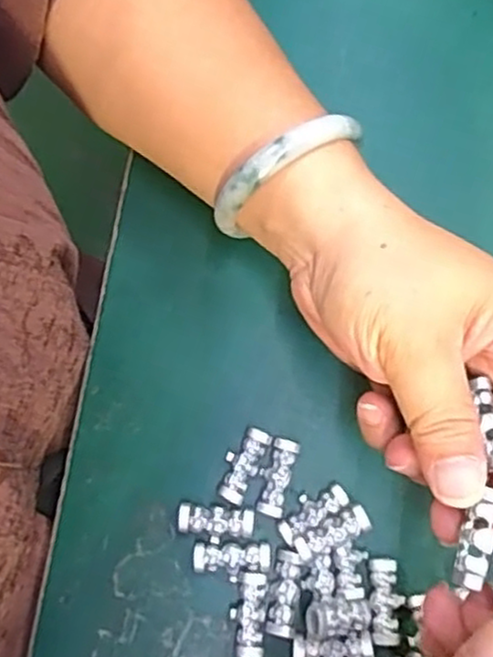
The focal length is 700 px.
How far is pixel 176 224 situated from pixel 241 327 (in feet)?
0.179

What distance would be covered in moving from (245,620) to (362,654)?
4.5cm

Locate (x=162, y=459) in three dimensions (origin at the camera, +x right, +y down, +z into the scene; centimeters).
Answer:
(-3.5, 5.3, 29.6)

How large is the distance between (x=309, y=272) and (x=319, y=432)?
0.079m

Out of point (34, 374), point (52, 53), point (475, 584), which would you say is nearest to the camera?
point (475, 584)

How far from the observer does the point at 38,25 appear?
261mm

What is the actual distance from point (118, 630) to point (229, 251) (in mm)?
158

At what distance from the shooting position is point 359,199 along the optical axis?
239 millimetres

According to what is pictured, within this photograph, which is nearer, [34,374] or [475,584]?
[475,584]

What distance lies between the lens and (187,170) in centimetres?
28.2

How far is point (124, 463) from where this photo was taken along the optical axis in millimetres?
296

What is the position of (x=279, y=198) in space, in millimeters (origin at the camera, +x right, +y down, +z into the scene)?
(12, -48, 250)

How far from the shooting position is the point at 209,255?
0.308 meters

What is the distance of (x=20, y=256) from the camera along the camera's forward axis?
0.225 metres

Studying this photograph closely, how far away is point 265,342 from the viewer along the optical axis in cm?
30.4

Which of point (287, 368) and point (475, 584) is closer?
point (475, 584)

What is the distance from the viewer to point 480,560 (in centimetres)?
21.5

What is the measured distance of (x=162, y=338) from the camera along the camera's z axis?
305mm

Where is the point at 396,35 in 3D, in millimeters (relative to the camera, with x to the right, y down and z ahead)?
(74, -145, 327)

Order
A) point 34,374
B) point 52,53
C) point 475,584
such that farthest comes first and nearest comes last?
point 52,53 > point 34,374 > point 475,584

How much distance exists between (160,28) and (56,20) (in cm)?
4.7

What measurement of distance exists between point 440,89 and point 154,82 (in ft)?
0.474
